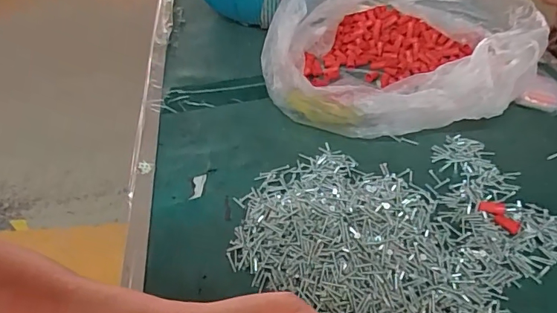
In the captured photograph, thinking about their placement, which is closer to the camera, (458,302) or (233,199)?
(458,302)

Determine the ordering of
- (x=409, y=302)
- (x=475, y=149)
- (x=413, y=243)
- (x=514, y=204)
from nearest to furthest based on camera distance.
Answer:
1. (x=409, y=302)
2. (x=413, y=243)
3. (x=514, y=204)
4. (x=475, y=149)

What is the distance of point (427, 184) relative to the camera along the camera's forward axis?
1.635 feet

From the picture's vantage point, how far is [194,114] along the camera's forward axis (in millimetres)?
599

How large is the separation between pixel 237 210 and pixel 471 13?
0.496 metres

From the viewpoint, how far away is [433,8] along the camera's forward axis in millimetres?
740

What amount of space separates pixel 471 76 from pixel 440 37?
19.6cm

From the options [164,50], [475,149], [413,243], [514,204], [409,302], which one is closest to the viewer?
[409,302]

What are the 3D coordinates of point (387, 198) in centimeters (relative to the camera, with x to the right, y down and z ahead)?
(10.9, 4.2, 45.9)

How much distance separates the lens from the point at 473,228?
44.6 centimetres

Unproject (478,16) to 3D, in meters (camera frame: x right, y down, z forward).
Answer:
(0.303, -0.212, 0.709)

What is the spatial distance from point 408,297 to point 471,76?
0.957ft

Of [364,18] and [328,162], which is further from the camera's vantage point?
[364,18]

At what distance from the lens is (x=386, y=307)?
0.378 meters

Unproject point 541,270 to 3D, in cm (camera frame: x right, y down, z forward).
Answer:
(23.6, 10.3, 41.6)

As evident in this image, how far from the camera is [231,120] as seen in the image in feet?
1.930

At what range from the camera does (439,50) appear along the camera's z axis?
0.714m

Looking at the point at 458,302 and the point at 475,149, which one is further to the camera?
the point at 475,149

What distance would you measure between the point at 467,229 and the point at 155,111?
1.306 ft

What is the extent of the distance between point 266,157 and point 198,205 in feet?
0.335

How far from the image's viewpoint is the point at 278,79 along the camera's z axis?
0.579 m

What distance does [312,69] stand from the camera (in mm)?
667

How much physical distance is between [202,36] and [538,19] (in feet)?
1.609
